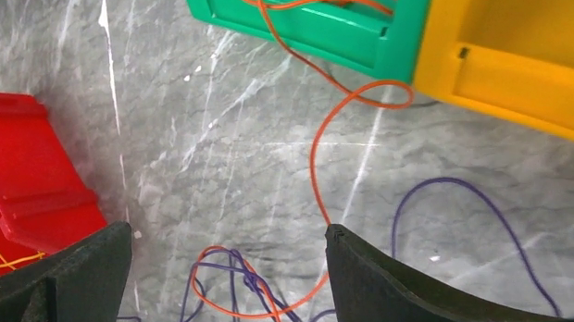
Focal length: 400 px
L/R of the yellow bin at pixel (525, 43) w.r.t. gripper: right
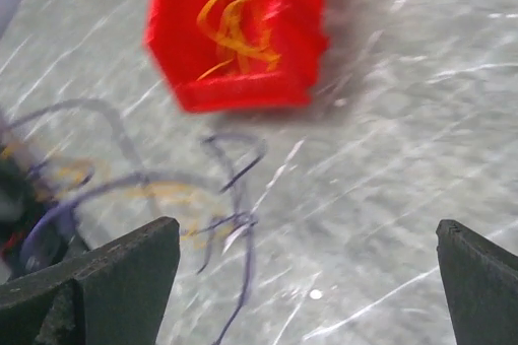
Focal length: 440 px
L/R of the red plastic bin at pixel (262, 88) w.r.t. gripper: left
